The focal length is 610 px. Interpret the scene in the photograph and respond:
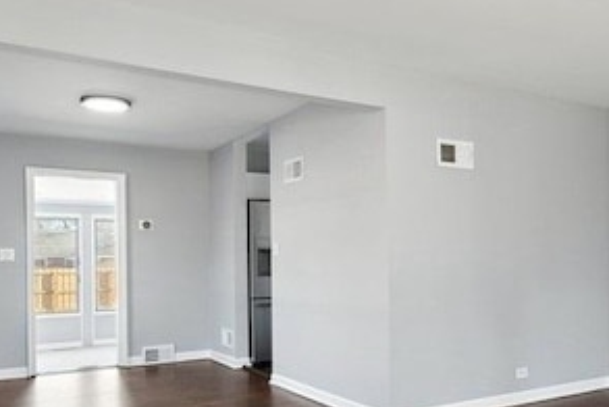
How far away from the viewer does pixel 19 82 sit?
4.74m

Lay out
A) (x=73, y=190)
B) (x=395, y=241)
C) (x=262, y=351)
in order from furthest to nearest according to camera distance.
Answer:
(x=73, y=190)
(x=262, y=351)
(x=395, y=241)

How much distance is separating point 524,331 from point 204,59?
3.26 m

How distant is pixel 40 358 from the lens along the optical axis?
8187mm

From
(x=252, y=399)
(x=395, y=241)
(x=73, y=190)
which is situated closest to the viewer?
(x=395, y=241)

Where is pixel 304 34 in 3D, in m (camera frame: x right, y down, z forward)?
(0.02, -1.00, 3.79)

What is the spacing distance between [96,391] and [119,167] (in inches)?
102

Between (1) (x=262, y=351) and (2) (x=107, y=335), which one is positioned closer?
(1) (x=262, y=351)

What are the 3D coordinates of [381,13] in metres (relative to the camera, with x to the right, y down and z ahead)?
(0.44, -1.04, 3.47)

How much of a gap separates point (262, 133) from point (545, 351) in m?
3.55

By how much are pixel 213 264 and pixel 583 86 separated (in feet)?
15.0

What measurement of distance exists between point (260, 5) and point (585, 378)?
4145 millimetres

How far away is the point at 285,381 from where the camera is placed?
17.9 ft

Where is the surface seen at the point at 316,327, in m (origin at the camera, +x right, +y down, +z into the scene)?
(0.12, 1.05, 5.05)

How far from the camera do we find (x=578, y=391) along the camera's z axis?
5051 mm

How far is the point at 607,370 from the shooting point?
17.3 feet

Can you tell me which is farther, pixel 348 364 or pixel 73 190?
pixel 73 190

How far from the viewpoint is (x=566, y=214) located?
518cm

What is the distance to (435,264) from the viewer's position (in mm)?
4463

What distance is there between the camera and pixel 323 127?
5015 mm

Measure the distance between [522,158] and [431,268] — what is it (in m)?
1.34

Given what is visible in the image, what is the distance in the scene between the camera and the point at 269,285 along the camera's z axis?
709 centimetres

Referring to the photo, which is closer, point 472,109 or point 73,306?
point 472,109
